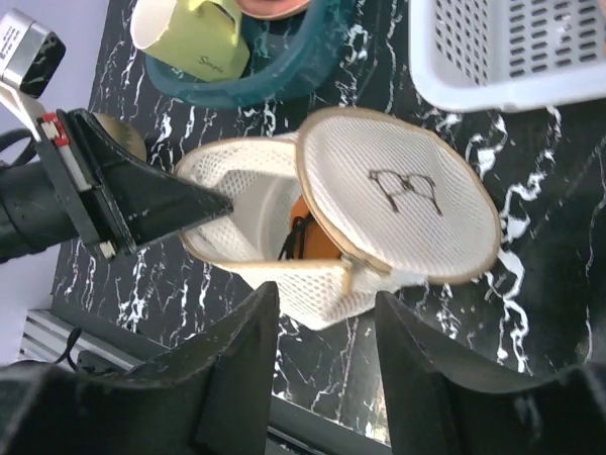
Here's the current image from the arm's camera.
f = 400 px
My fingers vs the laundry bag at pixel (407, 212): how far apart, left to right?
2 inches to the right.
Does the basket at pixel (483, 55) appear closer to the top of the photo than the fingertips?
Yes.
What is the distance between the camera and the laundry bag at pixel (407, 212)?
10 inches.
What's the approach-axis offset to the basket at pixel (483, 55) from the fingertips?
9 inches.
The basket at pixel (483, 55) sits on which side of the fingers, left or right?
Right.
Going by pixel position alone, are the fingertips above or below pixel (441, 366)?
Above.
